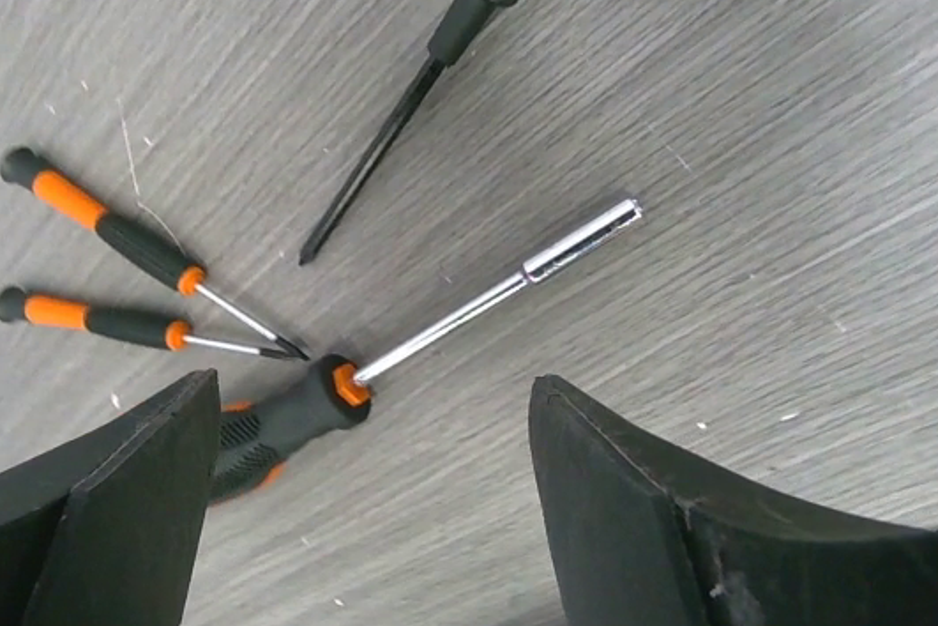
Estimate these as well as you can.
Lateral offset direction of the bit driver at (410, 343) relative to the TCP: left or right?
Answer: Right.
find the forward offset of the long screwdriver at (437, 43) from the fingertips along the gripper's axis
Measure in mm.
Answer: 90 mm.
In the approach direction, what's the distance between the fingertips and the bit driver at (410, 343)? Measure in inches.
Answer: 2 in.
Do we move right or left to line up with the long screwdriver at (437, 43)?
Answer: Right.
